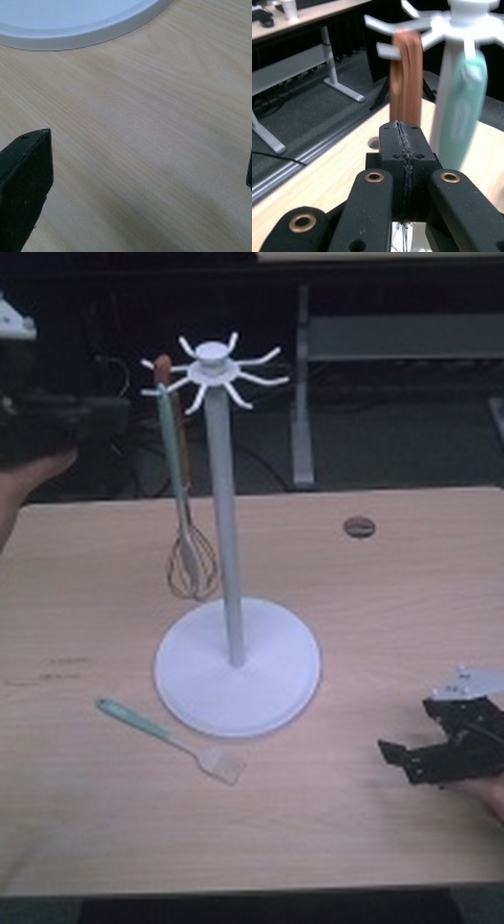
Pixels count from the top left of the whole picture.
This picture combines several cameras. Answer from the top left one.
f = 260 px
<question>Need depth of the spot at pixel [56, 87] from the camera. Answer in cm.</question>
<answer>17.0 centimetres.</answer>
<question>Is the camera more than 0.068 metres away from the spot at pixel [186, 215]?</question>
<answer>Yes.</answer>
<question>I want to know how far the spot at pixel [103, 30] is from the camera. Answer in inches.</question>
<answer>7.1 inches.</answer>
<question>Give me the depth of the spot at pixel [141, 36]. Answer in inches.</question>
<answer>7.3 inches.</answer>
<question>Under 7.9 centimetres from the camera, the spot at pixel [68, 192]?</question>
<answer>No.</answer>
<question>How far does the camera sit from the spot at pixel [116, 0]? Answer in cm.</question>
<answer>19.3 centimetres.</answer>
